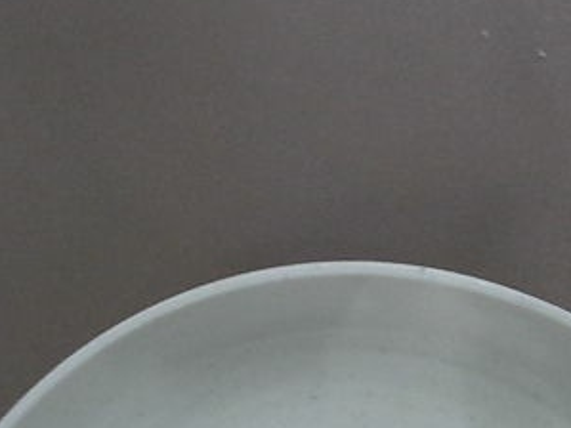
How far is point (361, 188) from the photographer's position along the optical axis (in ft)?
0.713

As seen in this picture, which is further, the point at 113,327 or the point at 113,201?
the point at 113,201

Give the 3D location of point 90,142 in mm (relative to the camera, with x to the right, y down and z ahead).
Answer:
(-50, -18, 228)

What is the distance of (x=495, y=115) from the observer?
21.6 cm

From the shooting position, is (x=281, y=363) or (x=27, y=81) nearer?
(x=281, y=363)

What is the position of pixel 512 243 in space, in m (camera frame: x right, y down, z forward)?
(0.055, 0.007, 0.211)

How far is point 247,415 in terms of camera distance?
0.213 metres

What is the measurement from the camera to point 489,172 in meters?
0.214

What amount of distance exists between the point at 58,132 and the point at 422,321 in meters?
0.105

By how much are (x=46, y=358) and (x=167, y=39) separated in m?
0.086

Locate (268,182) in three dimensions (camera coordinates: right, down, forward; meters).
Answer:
(-0.004, -0.008, 0.220)

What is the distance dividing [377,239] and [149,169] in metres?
0.060

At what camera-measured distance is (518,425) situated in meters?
0.205

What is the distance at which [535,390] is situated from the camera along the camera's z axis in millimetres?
202

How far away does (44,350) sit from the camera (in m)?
0.220

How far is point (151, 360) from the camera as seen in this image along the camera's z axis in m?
0.205

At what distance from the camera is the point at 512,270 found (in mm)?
210

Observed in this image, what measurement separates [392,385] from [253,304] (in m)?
0.039

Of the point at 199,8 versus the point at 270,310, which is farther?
the point at 199,8

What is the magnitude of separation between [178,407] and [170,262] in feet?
0.117
